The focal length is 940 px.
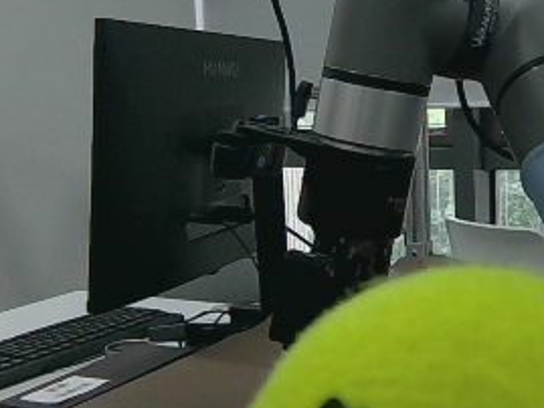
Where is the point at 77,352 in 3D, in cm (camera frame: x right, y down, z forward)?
(-26.2, 20.2, 133.9)

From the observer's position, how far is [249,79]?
1.319m

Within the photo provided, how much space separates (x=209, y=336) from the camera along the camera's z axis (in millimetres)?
1244

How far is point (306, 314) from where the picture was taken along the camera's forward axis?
0.592 m

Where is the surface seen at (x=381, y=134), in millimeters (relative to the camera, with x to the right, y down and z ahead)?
(70, -45, 599)

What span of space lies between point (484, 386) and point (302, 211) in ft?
1.608

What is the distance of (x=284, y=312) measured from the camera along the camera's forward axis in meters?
0.600

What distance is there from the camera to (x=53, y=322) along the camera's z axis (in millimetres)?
1569

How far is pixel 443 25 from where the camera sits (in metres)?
0.581

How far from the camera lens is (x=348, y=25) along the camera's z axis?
1.946ft

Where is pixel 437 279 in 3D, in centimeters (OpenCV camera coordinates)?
(2.9, 1.3, 16.2)

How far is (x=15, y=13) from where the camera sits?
92.64 inches

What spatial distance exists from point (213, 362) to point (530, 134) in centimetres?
48.7

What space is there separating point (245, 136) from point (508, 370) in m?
0.496

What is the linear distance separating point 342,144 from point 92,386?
1.683 feet

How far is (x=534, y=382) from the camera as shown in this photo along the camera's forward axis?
0.144 metres
